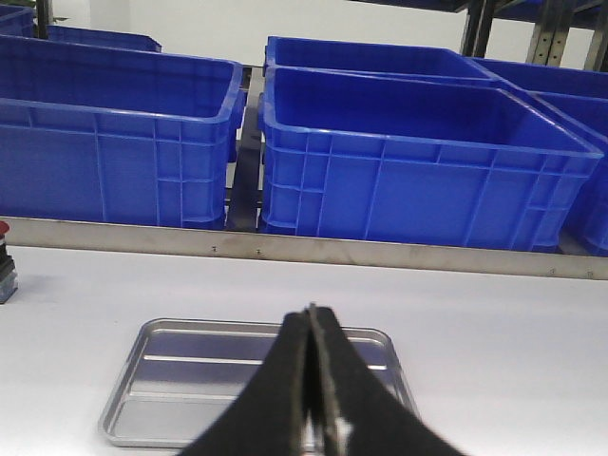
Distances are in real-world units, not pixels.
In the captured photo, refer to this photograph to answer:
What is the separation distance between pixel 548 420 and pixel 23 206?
0.576m

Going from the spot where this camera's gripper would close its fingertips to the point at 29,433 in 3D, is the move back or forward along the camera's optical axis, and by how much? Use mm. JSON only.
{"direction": "forward", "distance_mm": 205}

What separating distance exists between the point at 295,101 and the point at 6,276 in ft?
1.545

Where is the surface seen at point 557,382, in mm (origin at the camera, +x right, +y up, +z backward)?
(224, -148, -422)

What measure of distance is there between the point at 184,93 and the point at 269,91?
21.0cm

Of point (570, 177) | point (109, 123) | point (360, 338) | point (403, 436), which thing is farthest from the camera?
point (570, 177)

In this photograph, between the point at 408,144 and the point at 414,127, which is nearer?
the point at 408,144

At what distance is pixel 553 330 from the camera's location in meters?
0.496

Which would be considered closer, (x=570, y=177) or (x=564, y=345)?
(x=564, y=345)

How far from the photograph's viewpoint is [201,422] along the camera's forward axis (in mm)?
336

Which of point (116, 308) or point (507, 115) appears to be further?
point (507, 115)

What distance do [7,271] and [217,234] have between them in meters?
0.208

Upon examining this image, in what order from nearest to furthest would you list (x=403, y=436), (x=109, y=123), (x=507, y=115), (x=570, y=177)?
(x=403, y=436) → (x=109, y=123) → (x=570, y=177) → (x=507, y=115)

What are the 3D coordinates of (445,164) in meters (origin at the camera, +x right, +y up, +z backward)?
(0.154, 0.060, -0.522)

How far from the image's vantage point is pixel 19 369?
379 millimetres

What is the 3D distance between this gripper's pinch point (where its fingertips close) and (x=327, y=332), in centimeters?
2.0

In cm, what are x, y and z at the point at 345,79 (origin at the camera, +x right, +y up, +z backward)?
(5.9, 21.9, -73.7)

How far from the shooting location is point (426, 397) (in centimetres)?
39.2

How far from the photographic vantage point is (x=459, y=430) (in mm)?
364

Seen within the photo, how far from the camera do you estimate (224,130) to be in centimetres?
51.5

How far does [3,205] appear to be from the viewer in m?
0.540

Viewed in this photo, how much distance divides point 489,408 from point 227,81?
587 millimetres

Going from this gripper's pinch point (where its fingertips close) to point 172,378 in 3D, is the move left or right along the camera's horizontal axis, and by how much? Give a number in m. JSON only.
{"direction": "left", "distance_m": 0.108}

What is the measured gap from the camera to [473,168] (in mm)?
528

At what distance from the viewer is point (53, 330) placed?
427 millimetres

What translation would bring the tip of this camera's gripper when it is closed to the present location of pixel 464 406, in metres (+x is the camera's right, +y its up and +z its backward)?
(0.128, -0.123, -0.270)

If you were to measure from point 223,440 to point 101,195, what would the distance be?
0.518 meters
